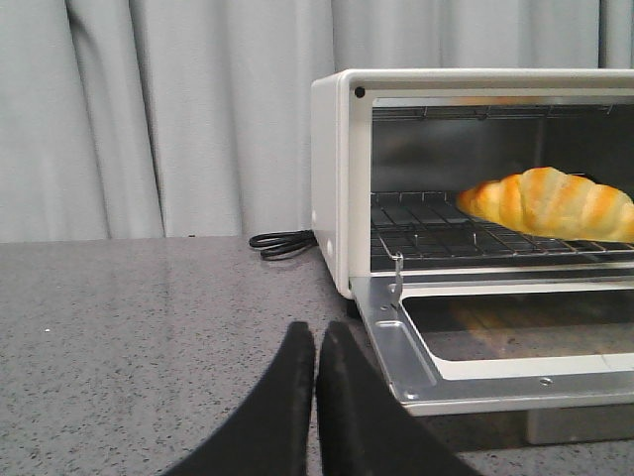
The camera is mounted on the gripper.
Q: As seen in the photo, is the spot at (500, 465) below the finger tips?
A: yes
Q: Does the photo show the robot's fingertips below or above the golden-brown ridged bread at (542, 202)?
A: below
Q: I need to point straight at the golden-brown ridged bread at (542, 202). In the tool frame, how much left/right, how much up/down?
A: right 6.8 inches and down 1.9 inches
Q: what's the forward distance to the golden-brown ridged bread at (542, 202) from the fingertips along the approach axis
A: about 9.9 inches
